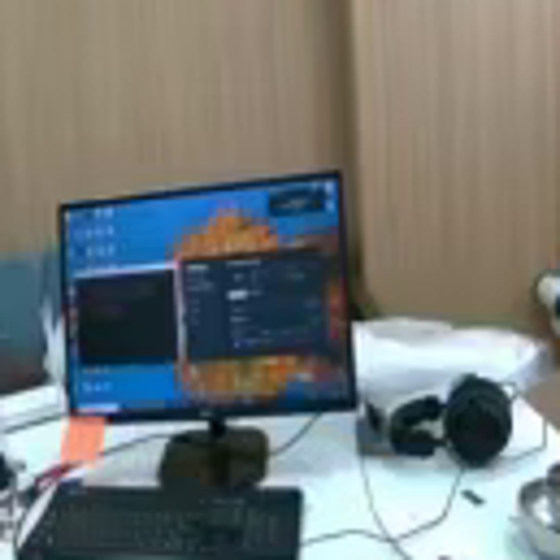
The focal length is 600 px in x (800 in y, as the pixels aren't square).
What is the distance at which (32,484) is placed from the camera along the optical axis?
1.125 meters

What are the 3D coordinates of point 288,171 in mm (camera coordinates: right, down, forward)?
(38, -387, 2814)

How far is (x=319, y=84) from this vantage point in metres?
2.769

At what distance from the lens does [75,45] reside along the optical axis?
2580 millimetres

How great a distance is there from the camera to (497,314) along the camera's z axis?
2.758 metres

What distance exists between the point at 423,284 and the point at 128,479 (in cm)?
180.7

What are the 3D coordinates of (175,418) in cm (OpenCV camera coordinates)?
(-19.7, 19.6, 112.9)

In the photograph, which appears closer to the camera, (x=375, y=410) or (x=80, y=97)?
(x=375, y=410)

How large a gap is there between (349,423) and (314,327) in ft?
0.773

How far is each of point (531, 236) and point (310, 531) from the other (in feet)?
6.876

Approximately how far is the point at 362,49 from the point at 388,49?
0.111 metres

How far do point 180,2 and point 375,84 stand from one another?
926 mm

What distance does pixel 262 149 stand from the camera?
278.4cm

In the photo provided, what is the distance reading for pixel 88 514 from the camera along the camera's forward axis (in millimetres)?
1018

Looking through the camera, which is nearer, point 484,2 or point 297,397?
point 297,397

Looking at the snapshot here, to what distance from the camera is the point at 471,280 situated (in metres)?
2.711

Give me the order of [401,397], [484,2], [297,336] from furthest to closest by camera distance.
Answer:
[484,2] > [401,397] > [297,336]

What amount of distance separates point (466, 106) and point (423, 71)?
0.221m

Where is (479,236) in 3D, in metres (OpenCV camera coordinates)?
(0.855, -0.148, 2.690)

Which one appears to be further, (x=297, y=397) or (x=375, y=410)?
(x=375, y=410)

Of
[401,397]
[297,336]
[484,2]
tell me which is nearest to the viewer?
[297,336]

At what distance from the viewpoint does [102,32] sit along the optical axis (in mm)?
2591

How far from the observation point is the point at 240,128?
2755 millimetres
